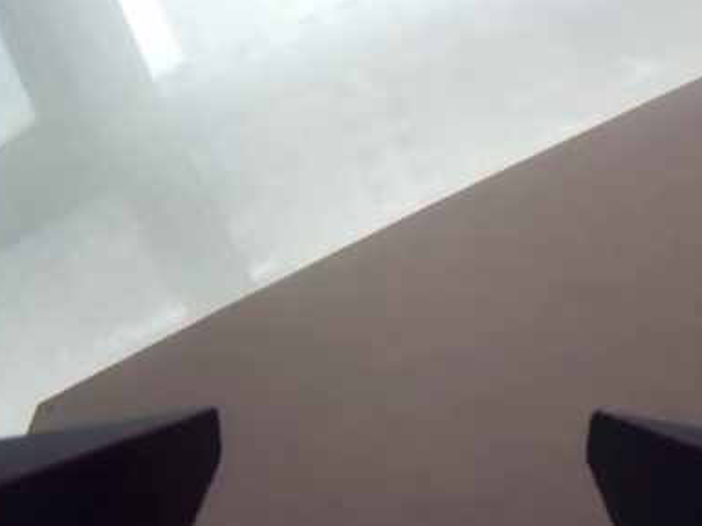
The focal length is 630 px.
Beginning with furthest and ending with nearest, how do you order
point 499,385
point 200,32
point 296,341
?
point 200,32 > point 296,341 > point 499,385

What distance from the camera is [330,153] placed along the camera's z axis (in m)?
0.67

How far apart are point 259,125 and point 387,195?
16.0 cm

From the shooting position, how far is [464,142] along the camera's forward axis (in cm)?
69.2

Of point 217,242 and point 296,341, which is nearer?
point 296,341

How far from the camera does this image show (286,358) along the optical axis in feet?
1.23

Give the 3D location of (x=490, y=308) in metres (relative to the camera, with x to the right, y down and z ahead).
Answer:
(0.074, 0.025, 0.332)

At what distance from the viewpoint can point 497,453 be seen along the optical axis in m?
0.24

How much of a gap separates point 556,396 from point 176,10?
0.52 m

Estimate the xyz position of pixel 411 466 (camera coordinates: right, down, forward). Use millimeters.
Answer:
(24, 84, 252)

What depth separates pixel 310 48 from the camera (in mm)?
625

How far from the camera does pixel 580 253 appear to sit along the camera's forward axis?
0.34m

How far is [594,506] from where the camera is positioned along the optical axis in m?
0.20

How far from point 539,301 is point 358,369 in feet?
0.34

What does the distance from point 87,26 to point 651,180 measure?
534 mm

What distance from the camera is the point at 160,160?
0.63 metres

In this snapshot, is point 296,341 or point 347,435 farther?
point 296,341

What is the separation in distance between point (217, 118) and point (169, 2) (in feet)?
0.43

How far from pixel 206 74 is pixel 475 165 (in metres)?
0.31

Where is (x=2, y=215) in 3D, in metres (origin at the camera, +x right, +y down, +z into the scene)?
(-0.375, -0.051, 0.605)

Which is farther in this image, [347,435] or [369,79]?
[369,79]

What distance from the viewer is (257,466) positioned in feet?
0.96

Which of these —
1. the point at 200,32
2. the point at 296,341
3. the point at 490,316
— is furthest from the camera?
the point at 200,32
